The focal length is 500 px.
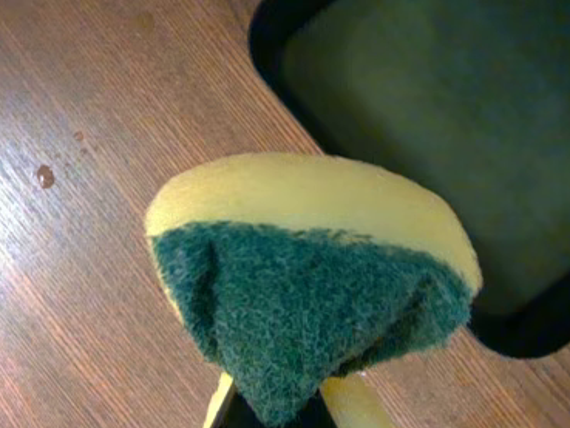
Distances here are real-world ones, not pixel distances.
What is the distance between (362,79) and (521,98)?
75mm

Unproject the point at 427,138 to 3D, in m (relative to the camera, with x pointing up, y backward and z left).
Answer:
(0.036, -0.241, -0.068)

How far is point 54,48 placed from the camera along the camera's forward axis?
0.264 meters

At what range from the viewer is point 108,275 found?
0.860ft

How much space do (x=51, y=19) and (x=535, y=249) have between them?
0.889 ft

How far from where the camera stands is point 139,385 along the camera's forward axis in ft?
0.858

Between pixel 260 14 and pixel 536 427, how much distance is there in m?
0.230

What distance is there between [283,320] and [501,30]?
0.721ft

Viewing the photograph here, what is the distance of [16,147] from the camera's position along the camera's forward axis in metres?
0.267

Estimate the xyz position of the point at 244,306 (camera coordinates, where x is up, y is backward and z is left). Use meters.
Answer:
(-0.013, -0.072, 0.006)

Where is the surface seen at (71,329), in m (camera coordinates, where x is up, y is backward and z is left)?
(-0.062, -0.265, 0.114)

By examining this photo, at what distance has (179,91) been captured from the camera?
257 mm

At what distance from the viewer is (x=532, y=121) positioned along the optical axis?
0.236 metres

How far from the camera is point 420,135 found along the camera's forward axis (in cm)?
24.2

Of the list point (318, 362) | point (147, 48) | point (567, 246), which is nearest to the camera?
point (318, 362)

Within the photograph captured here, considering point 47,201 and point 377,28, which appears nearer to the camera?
point 377,28

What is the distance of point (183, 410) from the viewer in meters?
0.259

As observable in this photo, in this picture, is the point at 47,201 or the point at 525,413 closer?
the point at 525,413

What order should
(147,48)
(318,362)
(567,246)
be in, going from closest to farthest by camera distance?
(318,362)
(567,246)
(147,48)

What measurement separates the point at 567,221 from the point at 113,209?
0.224 meters

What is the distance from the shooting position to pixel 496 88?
0.238 m

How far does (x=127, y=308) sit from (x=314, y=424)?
211 mm

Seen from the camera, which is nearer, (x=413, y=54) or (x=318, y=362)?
(x=318, y=362)
